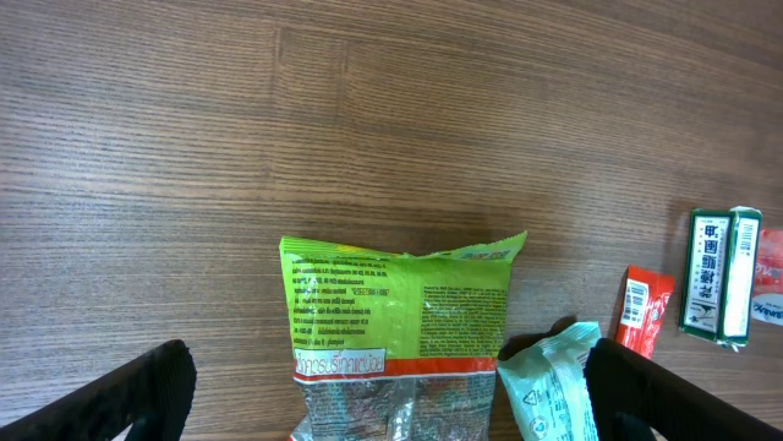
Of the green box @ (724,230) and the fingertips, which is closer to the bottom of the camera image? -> The fingertips.
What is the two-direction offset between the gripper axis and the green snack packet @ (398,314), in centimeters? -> Right by 0.4 cm, down by 6.3 cm.
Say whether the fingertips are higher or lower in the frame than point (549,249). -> Lower.
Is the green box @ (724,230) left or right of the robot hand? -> Right.
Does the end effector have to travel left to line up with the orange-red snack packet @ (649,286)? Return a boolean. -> False
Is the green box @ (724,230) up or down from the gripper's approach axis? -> Down.
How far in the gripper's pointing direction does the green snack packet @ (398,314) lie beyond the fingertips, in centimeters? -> 9.4 cm.
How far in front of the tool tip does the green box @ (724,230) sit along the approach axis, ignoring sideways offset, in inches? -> 7.1 in.
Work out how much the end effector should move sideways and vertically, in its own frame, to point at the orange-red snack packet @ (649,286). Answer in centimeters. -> Right by 18.6 cm, down by 9.5 cm.
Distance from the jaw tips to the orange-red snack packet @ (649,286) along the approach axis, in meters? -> 0.164 m.
